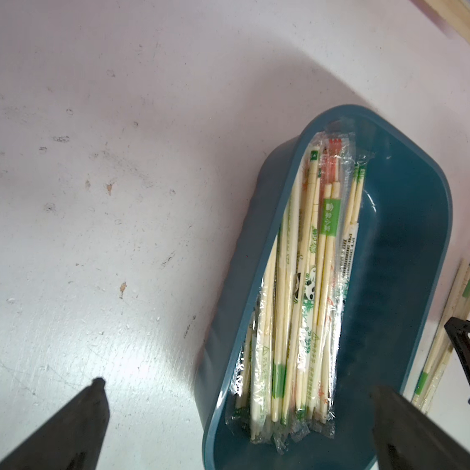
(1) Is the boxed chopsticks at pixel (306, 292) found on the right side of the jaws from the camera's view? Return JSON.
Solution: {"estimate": true}
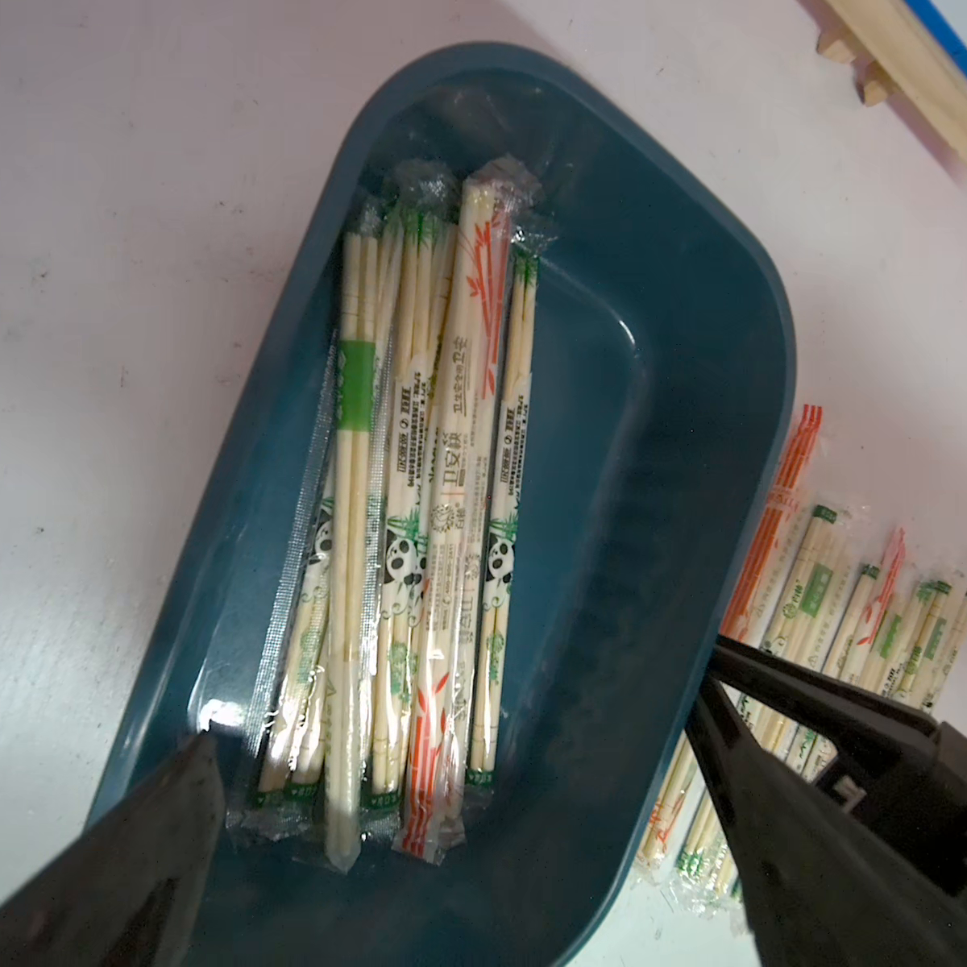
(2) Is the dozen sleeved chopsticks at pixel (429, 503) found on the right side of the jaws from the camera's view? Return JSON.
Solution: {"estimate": false}
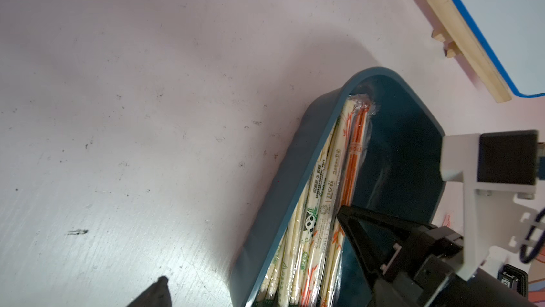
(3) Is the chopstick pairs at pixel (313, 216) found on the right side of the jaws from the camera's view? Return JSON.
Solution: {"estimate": true}
